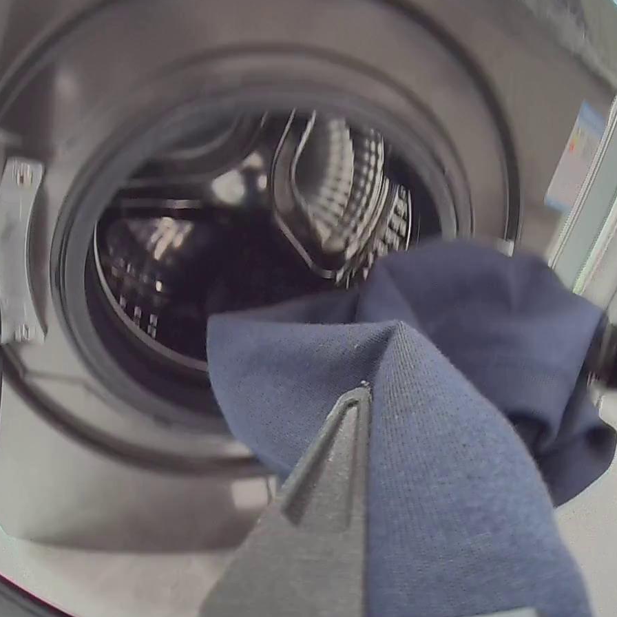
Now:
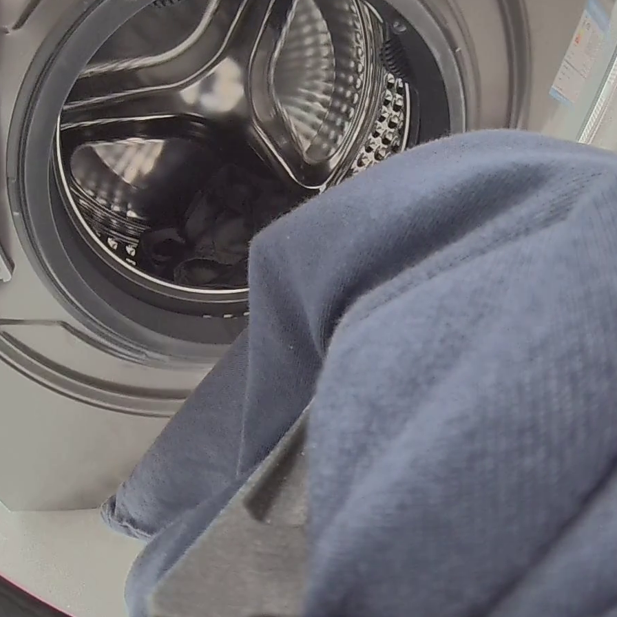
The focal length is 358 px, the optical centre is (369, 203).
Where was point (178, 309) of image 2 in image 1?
[187, 380]
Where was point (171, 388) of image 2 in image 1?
[172, 451]
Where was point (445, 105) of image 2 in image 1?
[436, 217]
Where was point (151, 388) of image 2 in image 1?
[154, 449]
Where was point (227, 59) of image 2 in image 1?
[253, 156]
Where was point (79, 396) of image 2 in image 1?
[88, 447]
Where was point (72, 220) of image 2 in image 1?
[101, 295]
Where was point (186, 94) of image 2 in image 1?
[214, 186]
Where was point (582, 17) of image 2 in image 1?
[575, 126]
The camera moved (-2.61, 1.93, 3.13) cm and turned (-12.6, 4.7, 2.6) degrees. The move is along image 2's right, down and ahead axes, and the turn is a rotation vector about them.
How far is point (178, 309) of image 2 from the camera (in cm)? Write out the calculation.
In image 1: (187, 380)
Lens distortion: too large to triangulate
Depth ≈ 28.2 cm
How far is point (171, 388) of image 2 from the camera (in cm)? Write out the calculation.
In image 1: (172, 451)
Lens distortion: too large to triangulate
Depth ≈ 26.5 cm
